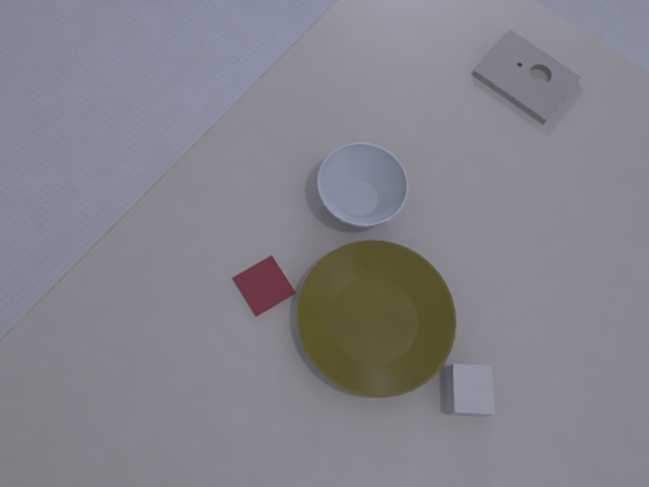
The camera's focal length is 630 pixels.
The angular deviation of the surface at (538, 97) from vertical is 90 deg.
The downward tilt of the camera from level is 69 deg.
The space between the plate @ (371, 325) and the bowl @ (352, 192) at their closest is 1.5 centimeters.
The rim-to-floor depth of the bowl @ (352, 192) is 3.9 centimeters.
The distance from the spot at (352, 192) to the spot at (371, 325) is 16.3 centimeters.
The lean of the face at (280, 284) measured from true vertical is 90 deg.
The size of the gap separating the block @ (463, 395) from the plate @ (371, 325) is 0.7 centimeters.
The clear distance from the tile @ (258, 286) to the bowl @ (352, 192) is 8.2 centimeters.
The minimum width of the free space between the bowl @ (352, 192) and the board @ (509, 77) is 19.1 centimeters.
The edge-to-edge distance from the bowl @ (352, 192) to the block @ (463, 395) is 16.9 centimeters.
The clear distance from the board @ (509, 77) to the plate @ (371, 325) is 26.0 centimeters.
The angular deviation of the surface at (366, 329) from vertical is 90 deg.
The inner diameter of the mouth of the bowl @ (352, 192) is 10.0 centimeters.
